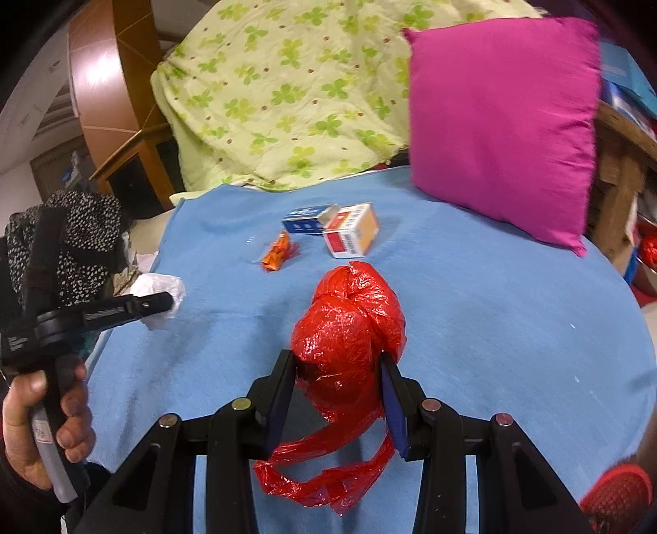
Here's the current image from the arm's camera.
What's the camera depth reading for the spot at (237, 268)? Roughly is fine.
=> 42 centimetres
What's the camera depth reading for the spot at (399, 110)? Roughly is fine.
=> 64 centimetres
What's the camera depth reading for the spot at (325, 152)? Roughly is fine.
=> 77 centimetres
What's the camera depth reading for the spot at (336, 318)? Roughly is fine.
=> 11 centimetres
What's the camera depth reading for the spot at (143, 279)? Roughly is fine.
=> 20 centimetres
